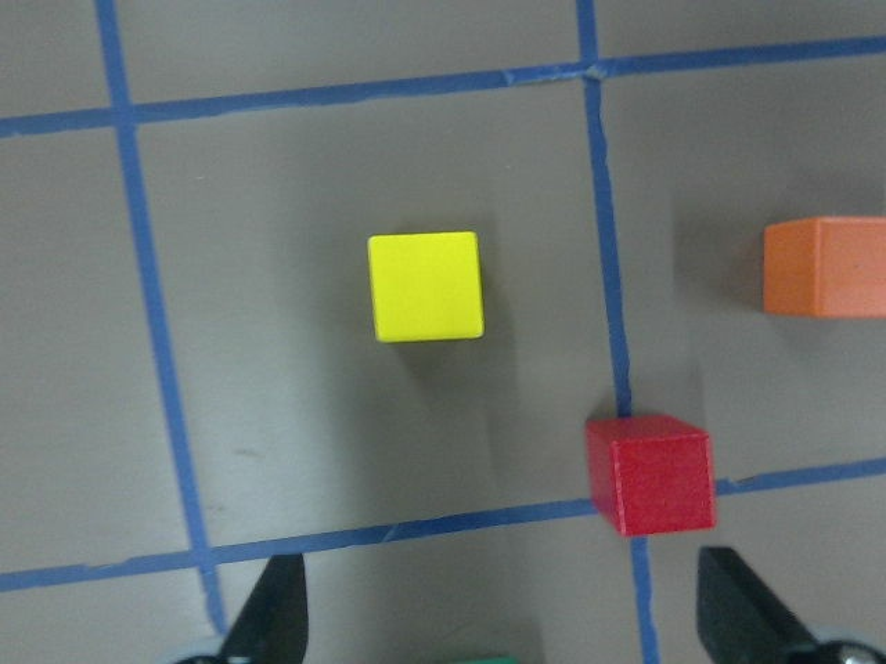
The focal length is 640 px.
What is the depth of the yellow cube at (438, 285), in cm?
29.9
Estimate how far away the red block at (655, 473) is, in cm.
32.0
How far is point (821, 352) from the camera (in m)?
0.359
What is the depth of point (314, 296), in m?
0.343
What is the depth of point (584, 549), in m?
0.361
